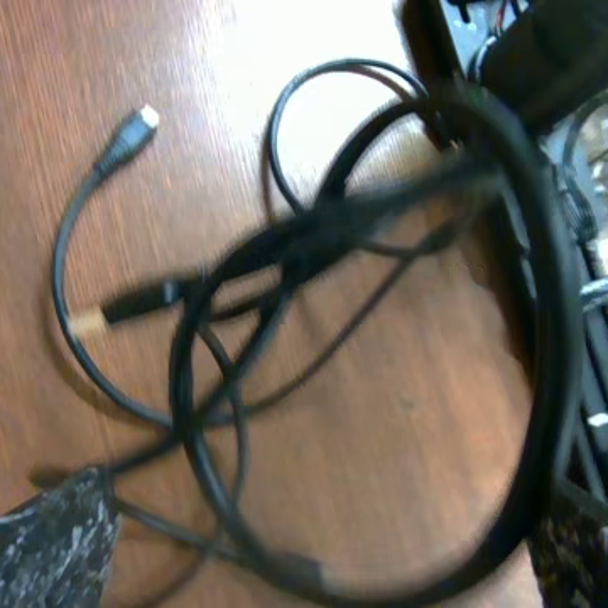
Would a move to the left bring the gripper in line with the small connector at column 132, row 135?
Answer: Yes.
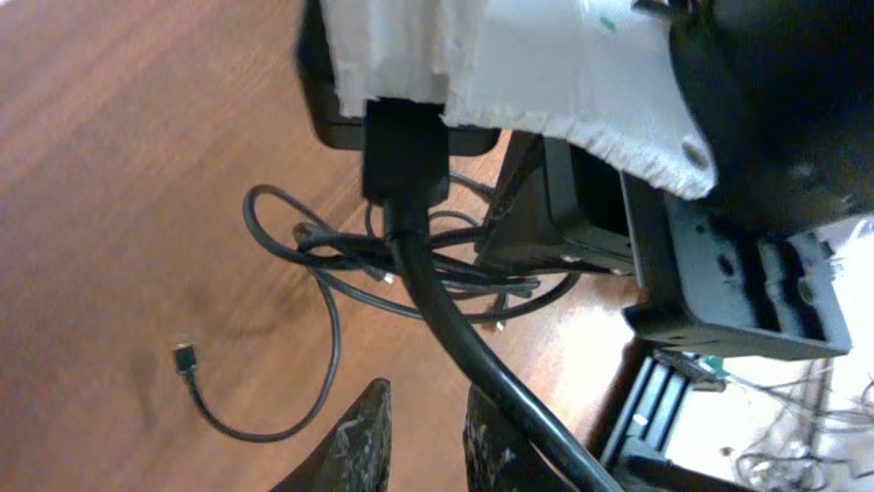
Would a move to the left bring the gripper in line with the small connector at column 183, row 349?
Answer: Yes.
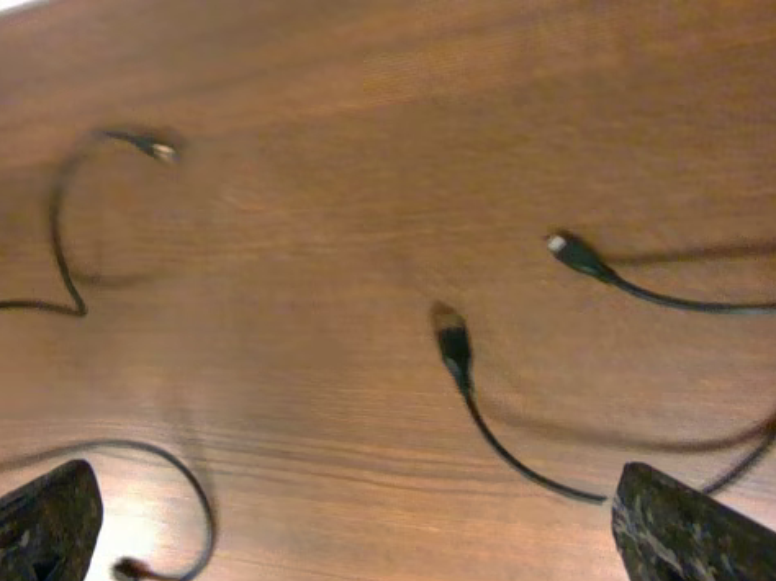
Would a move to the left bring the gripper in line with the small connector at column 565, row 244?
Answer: No.
